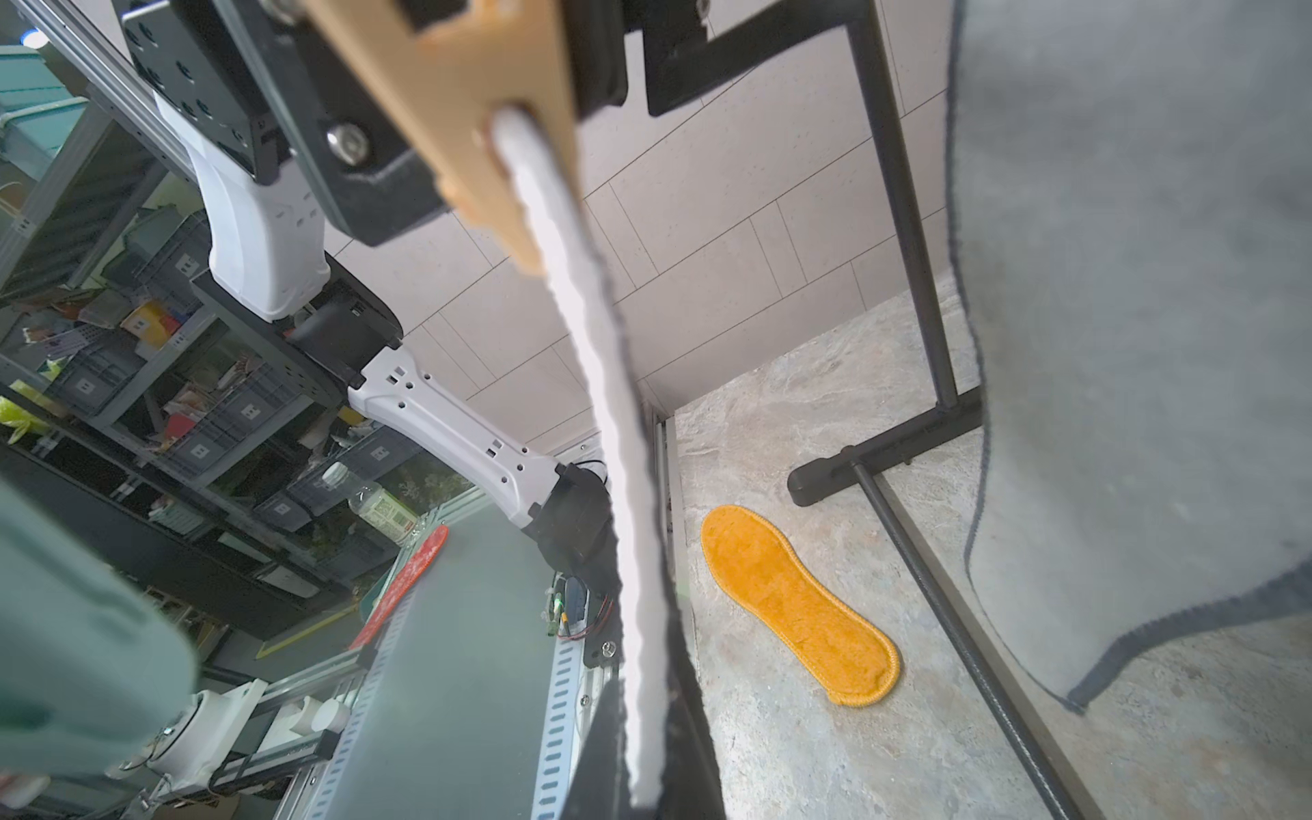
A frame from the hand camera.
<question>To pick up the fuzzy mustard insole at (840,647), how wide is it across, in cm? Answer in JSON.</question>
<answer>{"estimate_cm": 5.8}</answer>
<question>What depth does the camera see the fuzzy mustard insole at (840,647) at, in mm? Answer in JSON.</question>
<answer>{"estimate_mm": 367}</answer>
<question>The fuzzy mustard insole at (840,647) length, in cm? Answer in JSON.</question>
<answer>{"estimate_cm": 24.0}</answer>
